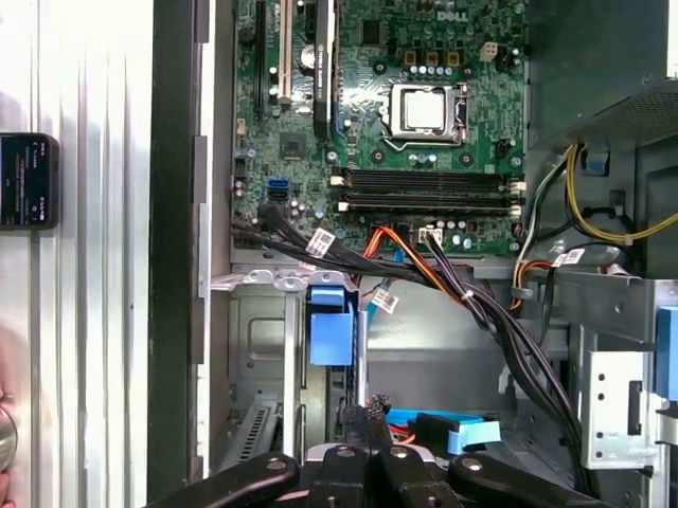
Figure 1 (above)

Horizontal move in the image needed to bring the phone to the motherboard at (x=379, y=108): right.
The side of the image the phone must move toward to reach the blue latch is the right.
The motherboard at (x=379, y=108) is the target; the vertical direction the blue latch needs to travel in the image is up.
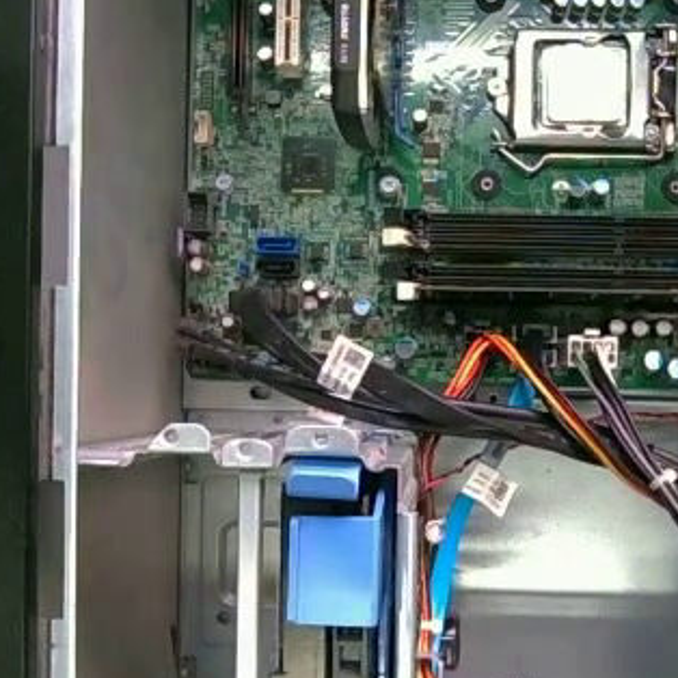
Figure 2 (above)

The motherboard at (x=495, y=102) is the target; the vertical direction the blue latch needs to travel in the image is up.
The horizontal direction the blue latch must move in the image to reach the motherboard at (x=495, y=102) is right.
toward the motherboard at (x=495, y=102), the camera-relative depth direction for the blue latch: farther
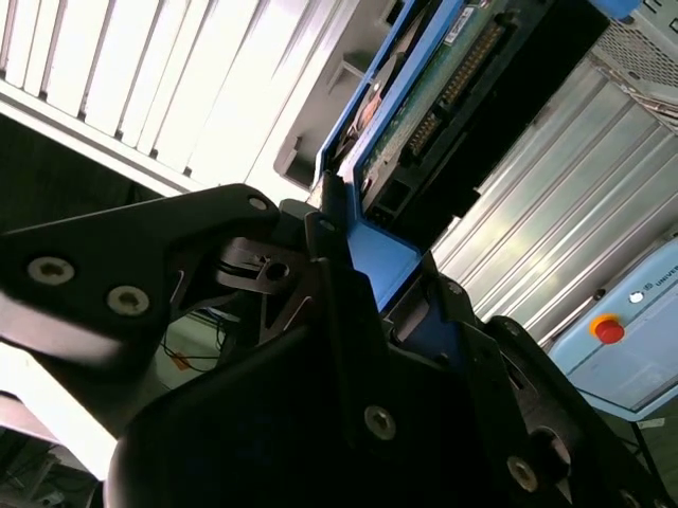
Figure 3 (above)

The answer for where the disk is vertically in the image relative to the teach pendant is up.
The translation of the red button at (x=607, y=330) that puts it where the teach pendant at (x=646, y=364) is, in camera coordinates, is 10 cm to the right, 6 cm down and 7 cm forward.
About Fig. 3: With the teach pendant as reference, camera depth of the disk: closer.
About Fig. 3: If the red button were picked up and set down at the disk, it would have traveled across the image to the left.
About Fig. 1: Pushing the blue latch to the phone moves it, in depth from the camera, farther
